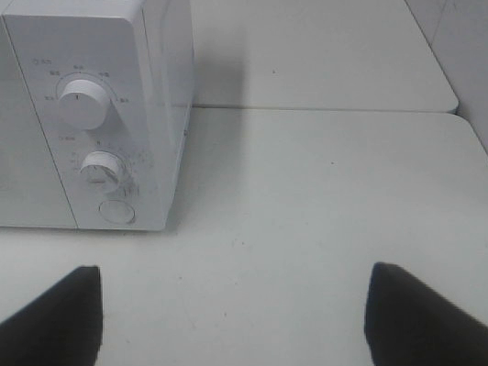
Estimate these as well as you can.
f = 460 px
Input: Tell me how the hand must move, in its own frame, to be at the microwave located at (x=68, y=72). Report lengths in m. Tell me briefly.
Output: 0.122 metres to the left, 0.023 metres up and 0.261 metres forward.
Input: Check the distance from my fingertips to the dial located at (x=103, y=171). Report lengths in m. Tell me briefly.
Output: I estimate 0.307 metres.
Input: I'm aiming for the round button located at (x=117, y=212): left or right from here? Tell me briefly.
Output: The round button located at (x=117, y=212)? left.
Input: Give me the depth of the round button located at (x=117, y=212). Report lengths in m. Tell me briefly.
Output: Depth: 0.466 metres.
